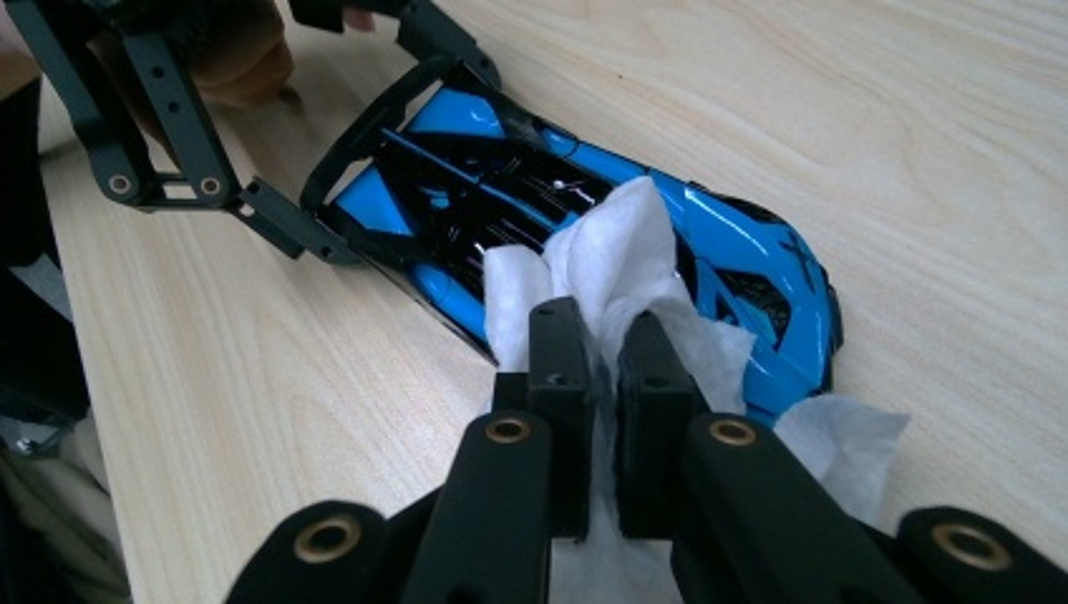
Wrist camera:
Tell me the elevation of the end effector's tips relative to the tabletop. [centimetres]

3.5 cm

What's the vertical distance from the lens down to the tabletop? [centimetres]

13.6 cm

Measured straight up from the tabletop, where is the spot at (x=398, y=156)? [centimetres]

2.8 cm

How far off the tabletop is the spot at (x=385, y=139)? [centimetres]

2.9 cm

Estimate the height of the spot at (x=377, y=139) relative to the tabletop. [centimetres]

2.9 cm

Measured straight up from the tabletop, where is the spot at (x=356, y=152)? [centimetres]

3.0 cm

